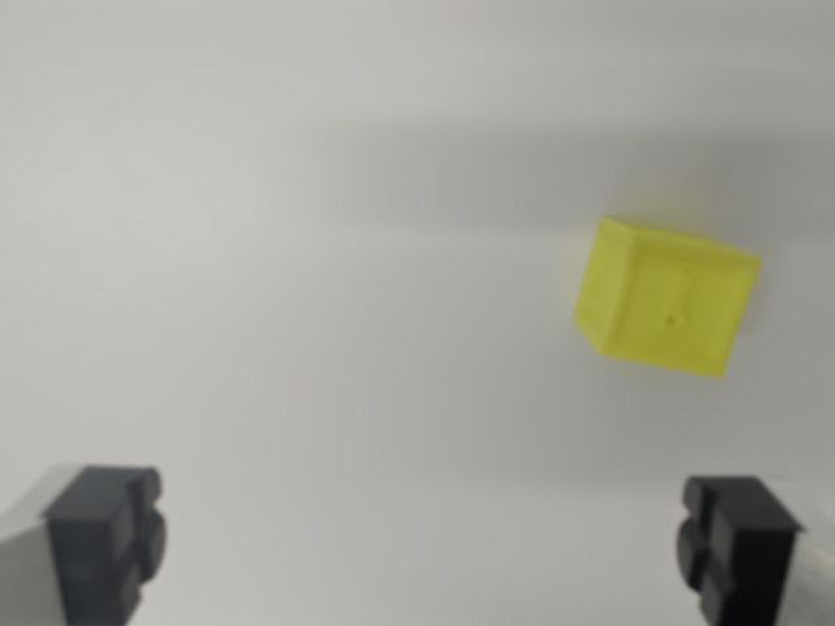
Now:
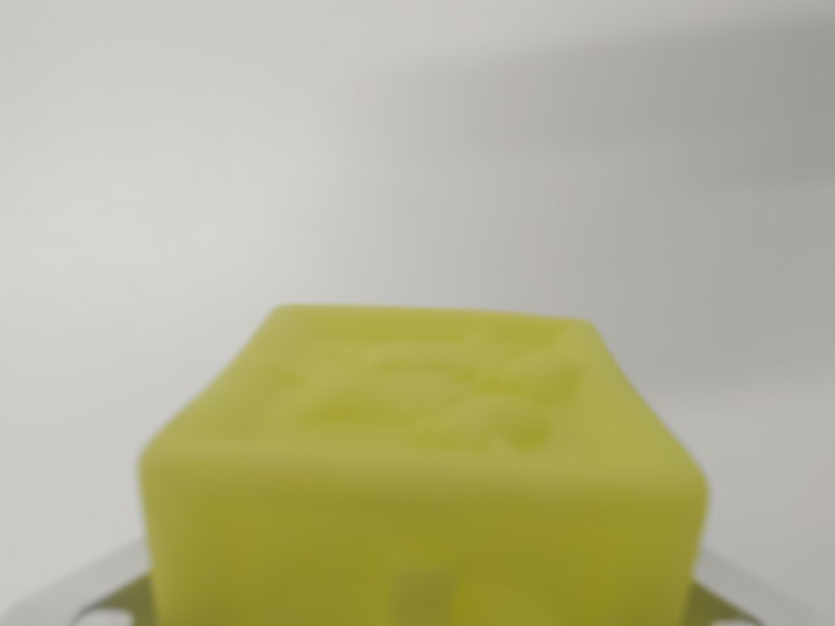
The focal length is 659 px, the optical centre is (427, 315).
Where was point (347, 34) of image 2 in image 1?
[604, 49]
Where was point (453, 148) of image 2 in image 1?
[686, 188]
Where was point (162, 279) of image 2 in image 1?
[335, 282]
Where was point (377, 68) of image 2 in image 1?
[626, 90]
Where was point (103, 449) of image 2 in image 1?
[223, 459]
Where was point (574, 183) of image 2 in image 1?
[803, 245]
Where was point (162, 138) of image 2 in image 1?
[373, 128]
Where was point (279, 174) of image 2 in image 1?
[492, 187]
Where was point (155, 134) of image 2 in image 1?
[366, 123]
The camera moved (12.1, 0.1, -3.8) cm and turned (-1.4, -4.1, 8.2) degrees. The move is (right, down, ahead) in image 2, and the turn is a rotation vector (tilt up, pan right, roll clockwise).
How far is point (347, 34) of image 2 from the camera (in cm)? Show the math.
In image 1: (604, 49)
Lens distortion: small
With the camera's turn undone = (604, 49) rotated by (1.4, 4.1, -8.2) degrees = (615, -2)
Shift in x = 615 - 347 = 268 px
Pixels from centre = 615 - 427 = 188 px
Depth = (focal length * move right - pixels from centre * move ahead) / shift = (659 * 12.1 - 188 * (-3.8)) / 268 = (7973.9 - (-714.4)) / 268 = 8688.3 / 268 = 32.4 cm
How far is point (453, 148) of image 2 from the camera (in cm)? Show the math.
In image 1: (686, 188)
Lens distortion: small
With the camera's turn undone = (686, 188) rotated by (1.4, 4.1, -8.2) degrees = (721, 127)
Shift in x = 721 - 453 = 268 px
Pixels from centre = 721 - 427 = 294 px
Depth = (focal length * move right - pixels from centre * move ahead) / shift = (659 * 12.1 - 294 * (-3.8)) / 268 = (7973.9 - (-1117.2)) / 268 = 9091.1 / 268 = 33.9 cm
